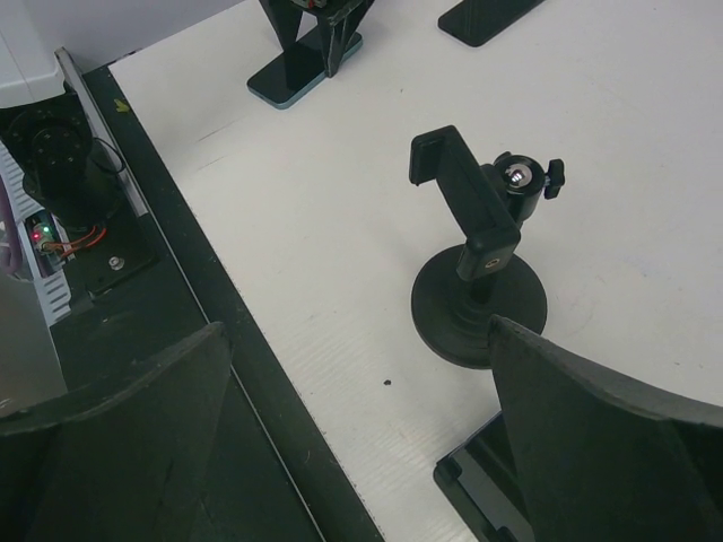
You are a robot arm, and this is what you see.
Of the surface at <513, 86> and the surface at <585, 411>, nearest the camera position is the surface at <585, 411>.
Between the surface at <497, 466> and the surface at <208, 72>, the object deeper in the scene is the surface at <208, 72>.
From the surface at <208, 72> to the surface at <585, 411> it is 0.602m.
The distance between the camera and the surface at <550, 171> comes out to 0.229m.
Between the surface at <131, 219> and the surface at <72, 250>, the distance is 0.063m.
